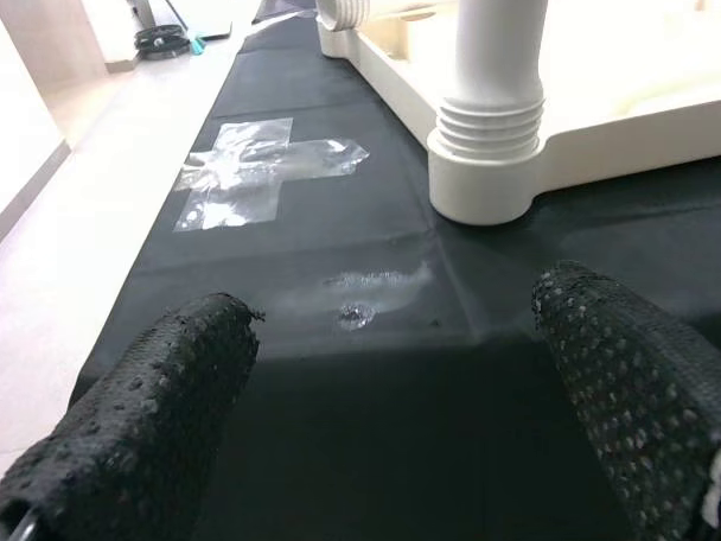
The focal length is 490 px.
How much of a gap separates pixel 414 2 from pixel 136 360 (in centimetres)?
41.2

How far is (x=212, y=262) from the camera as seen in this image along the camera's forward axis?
0.741ft

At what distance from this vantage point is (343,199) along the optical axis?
25.9 centimetres

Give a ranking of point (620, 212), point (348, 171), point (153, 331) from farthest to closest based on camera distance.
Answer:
point (348, 171) > point (620, 212) > point (153, 331)

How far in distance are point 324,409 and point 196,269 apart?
0.09 m

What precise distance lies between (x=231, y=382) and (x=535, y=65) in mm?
173

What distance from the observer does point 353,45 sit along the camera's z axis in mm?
398

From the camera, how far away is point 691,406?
5.9 cm

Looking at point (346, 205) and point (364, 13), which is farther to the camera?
point (364, 13)

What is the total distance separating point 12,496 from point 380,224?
0.20 m

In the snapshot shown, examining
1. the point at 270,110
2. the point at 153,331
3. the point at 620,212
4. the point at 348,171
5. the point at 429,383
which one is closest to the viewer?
the point at 153,331

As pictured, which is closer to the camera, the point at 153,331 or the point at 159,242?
the point at 153,331

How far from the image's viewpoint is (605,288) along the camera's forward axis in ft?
0.27

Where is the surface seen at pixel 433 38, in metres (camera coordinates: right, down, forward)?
(0.062, -0.196, 0.406)

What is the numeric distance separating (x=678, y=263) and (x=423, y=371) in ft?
0.38

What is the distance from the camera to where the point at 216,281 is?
0.21 m

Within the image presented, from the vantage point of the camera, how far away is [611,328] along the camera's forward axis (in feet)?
0.24

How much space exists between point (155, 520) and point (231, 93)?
0.41 meters

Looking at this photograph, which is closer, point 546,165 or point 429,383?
point 429,383

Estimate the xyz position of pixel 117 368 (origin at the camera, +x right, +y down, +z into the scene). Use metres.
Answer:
(-0.034, 0.014, 0.068)

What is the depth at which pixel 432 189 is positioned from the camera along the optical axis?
236 millimetres

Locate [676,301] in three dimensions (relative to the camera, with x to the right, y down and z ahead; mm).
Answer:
(118, 12, 178)

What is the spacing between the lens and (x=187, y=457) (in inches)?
2.67
